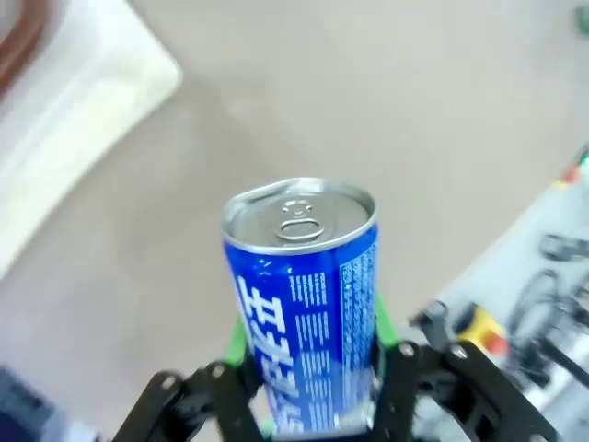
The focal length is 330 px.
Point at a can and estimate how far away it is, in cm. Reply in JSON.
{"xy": [301, 235], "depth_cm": 9.1}
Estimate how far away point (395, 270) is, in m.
0.338
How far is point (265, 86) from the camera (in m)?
0.251
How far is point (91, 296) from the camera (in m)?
0.279
